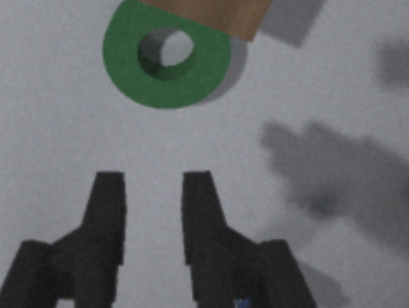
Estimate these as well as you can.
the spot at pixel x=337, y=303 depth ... 0.446 m.
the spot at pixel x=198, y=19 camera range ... 0.143 m.
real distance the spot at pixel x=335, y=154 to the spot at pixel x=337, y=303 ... 0.267 m.
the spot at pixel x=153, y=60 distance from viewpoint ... 0.218 m.
